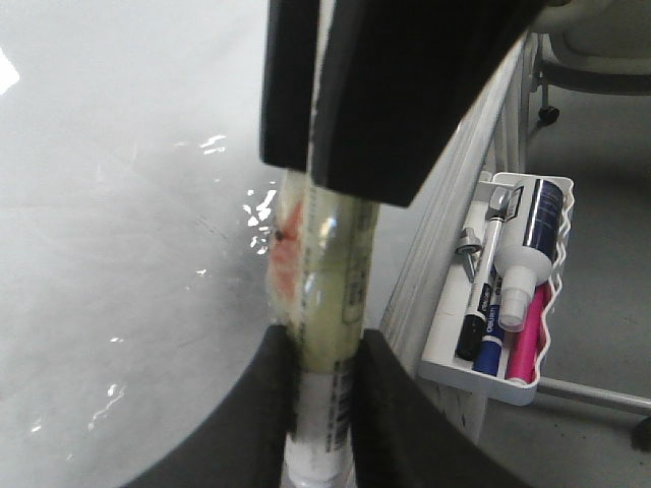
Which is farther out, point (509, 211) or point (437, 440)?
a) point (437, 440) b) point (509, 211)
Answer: b
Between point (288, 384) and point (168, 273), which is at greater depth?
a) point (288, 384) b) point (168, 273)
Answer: b
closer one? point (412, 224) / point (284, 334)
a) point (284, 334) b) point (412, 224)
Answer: a
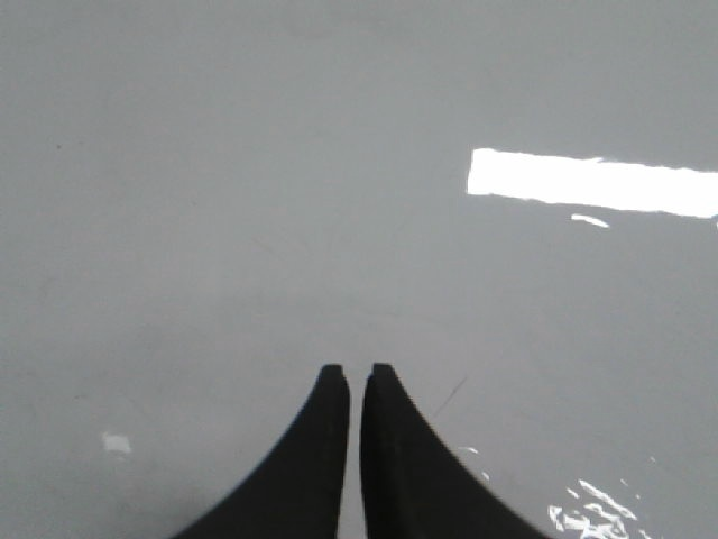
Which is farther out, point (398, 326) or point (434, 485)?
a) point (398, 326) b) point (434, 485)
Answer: a
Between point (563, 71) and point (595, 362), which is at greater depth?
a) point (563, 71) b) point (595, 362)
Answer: a
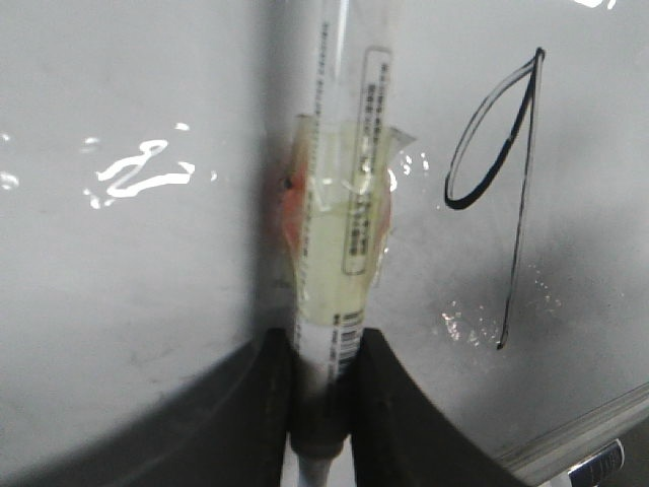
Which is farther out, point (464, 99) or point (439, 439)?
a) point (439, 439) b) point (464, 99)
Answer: b
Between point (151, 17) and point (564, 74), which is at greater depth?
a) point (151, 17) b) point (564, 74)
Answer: b
